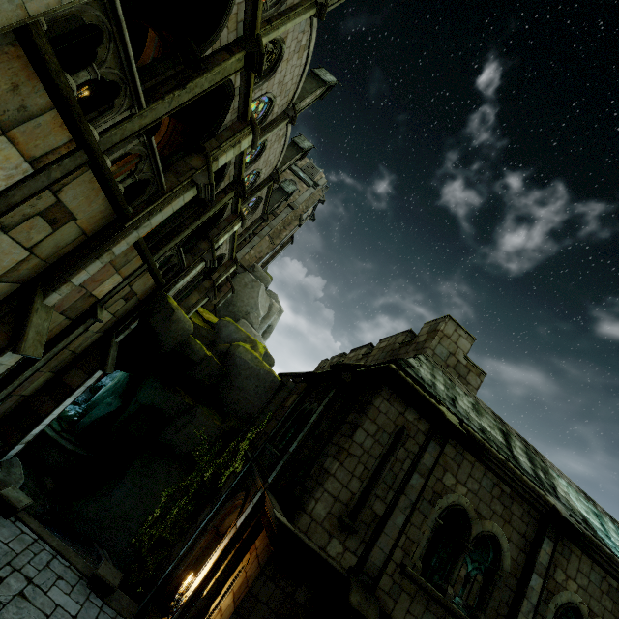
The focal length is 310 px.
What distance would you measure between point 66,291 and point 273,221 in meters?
27.1

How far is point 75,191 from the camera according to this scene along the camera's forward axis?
7.08 meters

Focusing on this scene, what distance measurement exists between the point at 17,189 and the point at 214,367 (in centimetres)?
1429

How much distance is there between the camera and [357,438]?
742 cm

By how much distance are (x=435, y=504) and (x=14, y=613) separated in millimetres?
10394

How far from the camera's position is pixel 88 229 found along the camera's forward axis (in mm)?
8266

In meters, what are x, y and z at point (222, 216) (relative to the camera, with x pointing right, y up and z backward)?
(-4.38, 4.72, -15.66)

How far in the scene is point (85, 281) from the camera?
32.1 ft

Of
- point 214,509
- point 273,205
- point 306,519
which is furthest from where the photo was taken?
point 273,205

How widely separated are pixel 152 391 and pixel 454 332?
16.5 m

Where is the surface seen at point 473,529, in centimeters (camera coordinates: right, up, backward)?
(395, -530, -746)

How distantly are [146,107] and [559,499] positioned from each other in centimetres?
1474

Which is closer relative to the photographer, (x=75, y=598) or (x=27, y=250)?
(x=27, y=250)

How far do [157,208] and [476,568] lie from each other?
20.6 m

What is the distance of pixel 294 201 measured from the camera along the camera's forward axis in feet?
117

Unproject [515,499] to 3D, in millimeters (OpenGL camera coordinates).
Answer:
(5292, -4893, -7969)

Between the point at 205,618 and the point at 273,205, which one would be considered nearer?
the point at 205,618

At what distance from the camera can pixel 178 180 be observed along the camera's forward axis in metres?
9.70

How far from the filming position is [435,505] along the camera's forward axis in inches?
290

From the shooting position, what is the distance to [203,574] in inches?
303

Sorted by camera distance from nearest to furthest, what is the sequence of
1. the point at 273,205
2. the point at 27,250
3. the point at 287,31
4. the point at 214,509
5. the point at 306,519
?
the point at 306,519, the point at 27,250, the point at 214,509, the point at 287,31, the point at 273,205

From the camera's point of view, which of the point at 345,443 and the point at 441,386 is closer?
the point at 345,443

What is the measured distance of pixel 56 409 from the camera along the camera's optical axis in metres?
12.2
